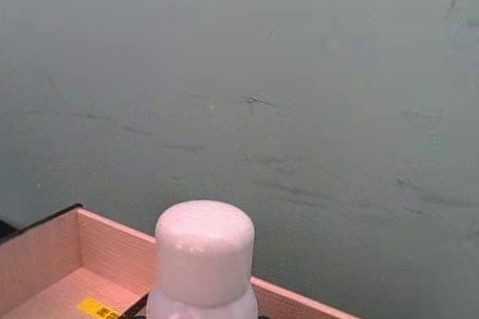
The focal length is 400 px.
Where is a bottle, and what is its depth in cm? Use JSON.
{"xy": [201, 308], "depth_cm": 12.8}
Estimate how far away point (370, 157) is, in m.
0.26
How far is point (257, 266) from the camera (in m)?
0.34
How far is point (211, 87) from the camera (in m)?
0.30
